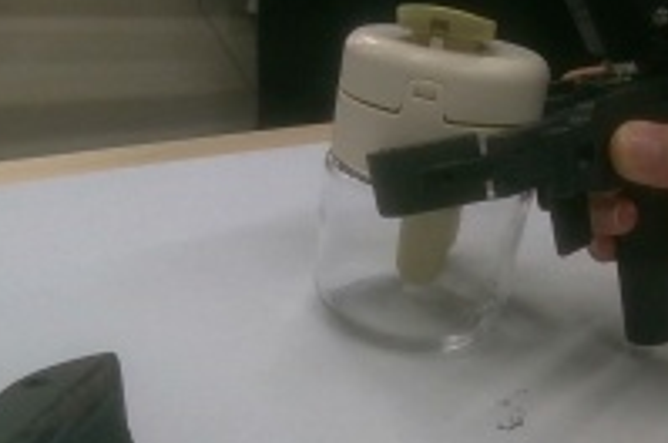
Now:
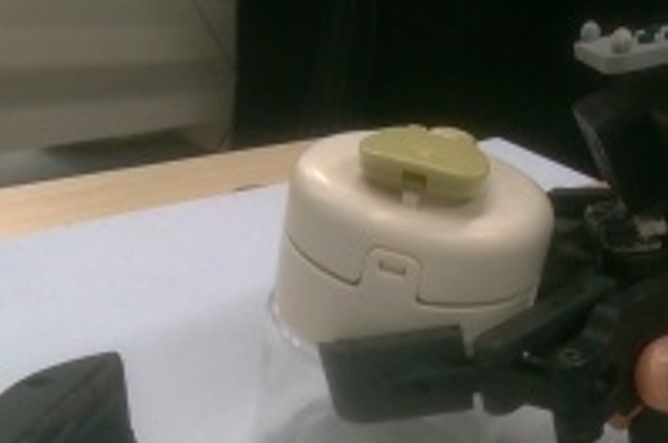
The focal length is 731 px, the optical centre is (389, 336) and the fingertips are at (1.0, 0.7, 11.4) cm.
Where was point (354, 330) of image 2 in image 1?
[394, 143]
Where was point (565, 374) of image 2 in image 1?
[553, 141]
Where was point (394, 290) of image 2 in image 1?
[427, 112]
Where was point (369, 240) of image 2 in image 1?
[406, 75]
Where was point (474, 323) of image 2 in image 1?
[488, 133]
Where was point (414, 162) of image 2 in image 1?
[440, 10]
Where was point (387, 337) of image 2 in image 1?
[420, 144]
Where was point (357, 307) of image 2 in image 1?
[398, 129]
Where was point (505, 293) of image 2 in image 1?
[513, 121]
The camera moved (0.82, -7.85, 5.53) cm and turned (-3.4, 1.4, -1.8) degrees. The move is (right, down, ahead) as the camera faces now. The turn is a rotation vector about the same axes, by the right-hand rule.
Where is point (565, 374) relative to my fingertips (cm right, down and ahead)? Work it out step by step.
Match in image 1: (553, 141)
Lens distortion: small
Without the rotation = (553, 141) rotated by (3.4, -1.4, 1.8) degrees = (544, 100)
Shift in y = 100 - 374 = -274 px
Pixels from centre = 100 - 336 = -236 px
Depth = (focal length * move down - pixels from centre * move ahead) / shift = (731 * (-7.85) - (-236) * 5.53) / (-274) = (-5738.35 - (-1305.08)) / (-274) = -4433.27 / (-274) = 16.2 cm
Right of the camera = (x - centre x) * depth / focal length = (565 - 389) * 16.2 / 731 = 3.9 cm
Down from the camera = (y - centre y) * depth / focal length = (374 - 336) * 16.2 / 731 = 0.8 cm
Offset = (right, down, depth) - fingertips = (3.9, 0.8, 16.2) - (1.0, 0.7, 11.4) = (2.9, 0.1, 4.8) cm
Between the fingers? no
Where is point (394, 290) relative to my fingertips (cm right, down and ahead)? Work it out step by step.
Match in image 1: (427, 112)
Lens distortion: small
Without the rotation = (427, 112) rotated by (3.4, -1.4, 1.8) degrees = (418, 65)
Shift in y = 65 - 290 = -225 px
Pixels from centre = 65 - 336 = -271 px
Depth = (focal length * move down - pixels from centre * move ahead) / shift = (731 * (-7.85) - (-271) * 5.53) / (-225) = (-5738.35 - (-1498.63)) / (-225) = -4239.72 / (-225) = 18.8 cm
Right of the camera = (x - centre x) * depth / focal length = (394 - 389) * 18.8 / 731 = 0.1 cm
Down from the camera = (y - centre y) * depth / focal length = (290 - 336) * 18.8 / 731 = -1.2 cm
Offset = (right, down, depth) - fingertips = (0.1, -1.2, 18.8) - (1.0, 0.7, 11.4) = (-0.9, -1.9, 7.4) cm
Between the fingers? no
